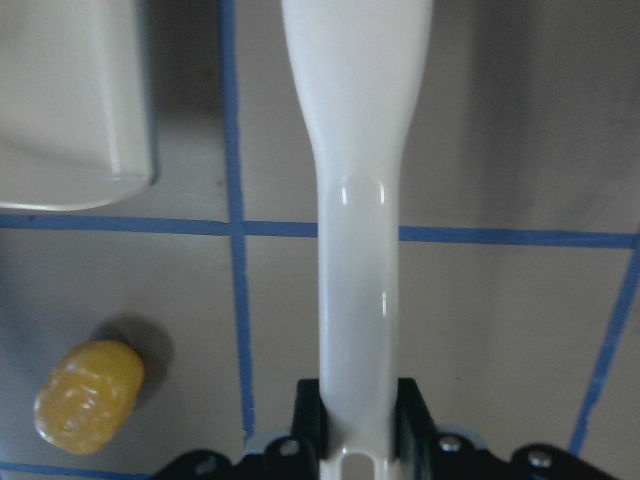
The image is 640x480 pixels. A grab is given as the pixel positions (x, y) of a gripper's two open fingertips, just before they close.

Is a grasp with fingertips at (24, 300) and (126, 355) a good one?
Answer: No

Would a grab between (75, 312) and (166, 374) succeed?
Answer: No

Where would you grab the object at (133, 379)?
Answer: [[42, 358], [146, 415]]

